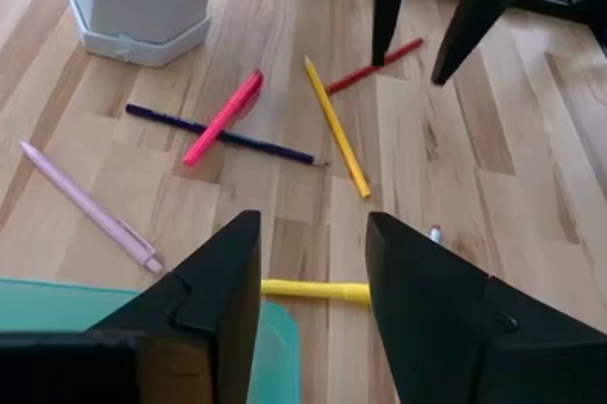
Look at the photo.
To reach the pale pink pen near (114, 228) in this image, which way should the dark pencil near (135, 109) go vertically?
Answer: down
Gripper needs to line up with the dark pencil near (135, 109). Right or left?
Answer: left
Should a helper move the pale pink pen near (114, 228) left or right, as seen here, to put it in line with the gripper?
Answer: right
